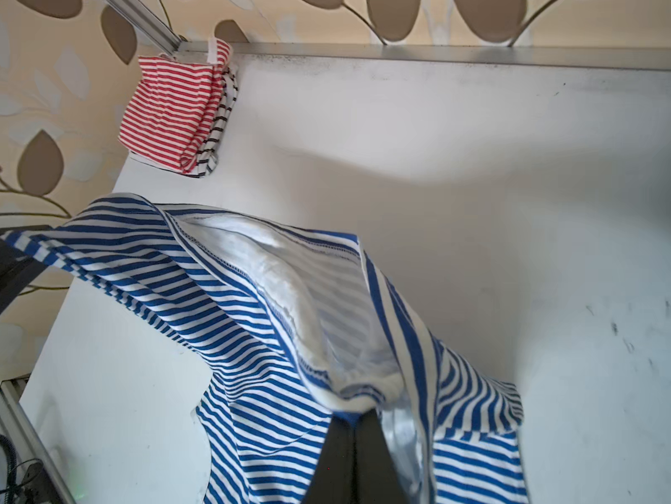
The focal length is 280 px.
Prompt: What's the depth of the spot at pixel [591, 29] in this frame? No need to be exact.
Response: It's roughly 25 centimeters from the lens.

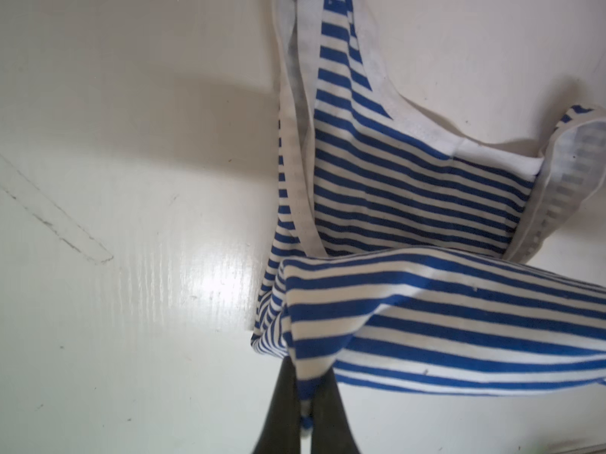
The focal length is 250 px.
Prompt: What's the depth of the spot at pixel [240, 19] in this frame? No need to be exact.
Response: It's roughly 13 centimeters from the lens.

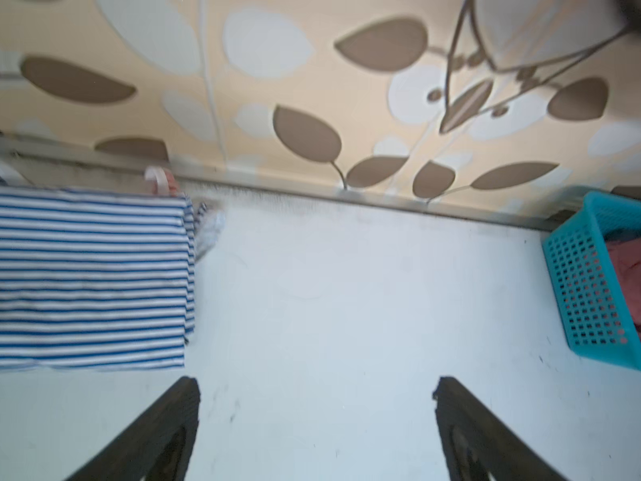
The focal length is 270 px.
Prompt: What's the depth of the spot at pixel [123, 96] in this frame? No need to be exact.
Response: It's roughly 30 centimeters from the lens.

